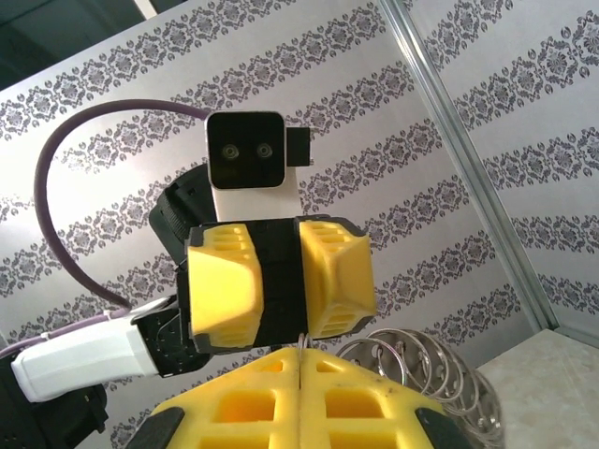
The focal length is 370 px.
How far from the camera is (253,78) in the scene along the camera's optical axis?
753mm

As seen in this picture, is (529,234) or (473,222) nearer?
(529,234)

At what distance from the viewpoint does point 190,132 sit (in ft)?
2.449

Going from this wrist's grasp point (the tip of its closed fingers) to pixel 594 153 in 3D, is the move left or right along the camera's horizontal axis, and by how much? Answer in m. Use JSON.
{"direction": "right", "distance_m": 0.418}

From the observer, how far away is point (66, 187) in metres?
0.731

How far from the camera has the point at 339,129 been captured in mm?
772

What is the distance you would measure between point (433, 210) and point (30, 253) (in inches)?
32.91

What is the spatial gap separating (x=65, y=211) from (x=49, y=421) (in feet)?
1.544

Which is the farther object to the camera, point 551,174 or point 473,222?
point 473,222

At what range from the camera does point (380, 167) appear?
2.563ft

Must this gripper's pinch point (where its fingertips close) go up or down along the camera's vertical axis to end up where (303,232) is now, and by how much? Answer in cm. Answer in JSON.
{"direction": "up", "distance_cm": 3.3}

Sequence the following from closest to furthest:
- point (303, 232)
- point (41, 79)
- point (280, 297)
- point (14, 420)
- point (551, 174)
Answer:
point (303, 232)
point (280, 297)
point (14, 420)
point (551, 174)
point (41, 79)

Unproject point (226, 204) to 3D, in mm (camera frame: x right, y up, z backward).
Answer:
(-42, 14, -208)

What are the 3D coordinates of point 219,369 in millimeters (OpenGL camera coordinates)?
(-167, -293, -764)

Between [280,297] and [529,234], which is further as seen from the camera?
[529,234]

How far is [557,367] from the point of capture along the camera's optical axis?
64.7cm

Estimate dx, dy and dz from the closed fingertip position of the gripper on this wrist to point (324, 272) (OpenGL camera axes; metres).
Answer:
(0.009, 0.019, -0.044)

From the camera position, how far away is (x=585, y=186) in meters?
0.557

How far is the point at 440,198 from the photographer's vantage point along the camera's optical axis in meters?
0.793

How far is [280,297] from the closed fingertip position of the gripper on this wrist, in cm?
10.9

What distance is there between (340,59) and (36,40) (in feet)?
12.068

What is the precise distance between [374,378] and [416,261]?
758mm

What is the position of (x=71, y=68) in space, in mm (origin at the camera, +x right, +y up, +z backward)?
(-451, 316, -721)

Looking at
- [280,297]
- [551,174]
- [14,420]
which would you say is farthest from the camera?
[551,174]

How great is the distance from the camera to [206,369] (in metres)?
0.762

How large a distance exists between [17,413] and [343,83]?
737 millimetres

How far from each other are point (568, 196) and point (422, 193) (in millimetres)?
263
